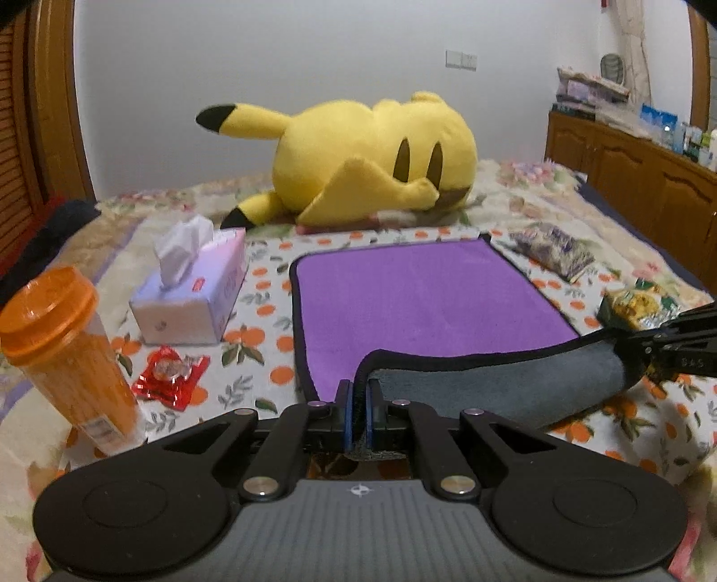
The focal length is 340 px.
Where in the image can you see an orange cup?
[63, 349]

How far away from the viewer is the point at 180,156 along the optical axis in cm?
137.3

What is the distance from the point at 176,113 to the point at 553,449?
180.9cm

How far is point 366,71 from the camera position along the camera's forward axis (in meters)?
1.298

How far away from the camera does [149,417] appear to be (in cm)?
23.3

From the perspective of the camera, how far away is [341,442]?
96 millimetres

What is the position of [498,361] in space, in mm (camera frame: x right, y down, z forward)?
(91, 34, 207)

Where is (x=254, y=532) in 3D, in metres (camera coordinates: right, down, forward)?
(-0.018, 0.038, 0.045)

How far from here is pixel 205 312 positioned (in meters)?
0.286

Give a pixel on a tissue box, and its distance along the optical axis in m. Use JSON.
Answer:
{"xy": [193, 291], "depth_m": 0.283}

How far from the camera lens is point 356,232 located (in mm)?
521

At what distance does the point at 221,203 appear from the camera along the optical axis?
709 mm

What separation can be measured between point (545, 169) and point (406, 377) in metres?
1.065

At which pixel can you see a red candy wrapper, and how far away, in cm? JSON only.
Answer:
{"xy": [170, 376], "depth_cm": 25.5}

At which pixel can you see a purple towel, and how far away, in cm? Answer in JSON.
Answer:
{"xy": [426, 296], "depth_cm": 37.3}

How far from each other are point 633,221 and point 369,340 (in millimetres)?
1550

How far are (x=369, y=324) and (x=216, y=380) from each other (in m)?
0.156

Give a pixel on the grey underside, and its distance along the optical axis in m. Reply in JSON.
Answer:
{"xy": [493, 394], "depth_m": 0.192}

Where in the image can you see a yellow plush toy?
(372, 157)

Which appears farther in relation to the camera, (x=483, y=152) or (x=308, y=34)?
(x=483, y=152)

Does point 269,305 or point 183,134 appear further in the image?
point 183,134

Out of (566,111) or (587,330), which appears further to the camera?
(566,111)

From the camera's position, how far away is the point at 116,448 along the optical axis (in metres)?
0.194
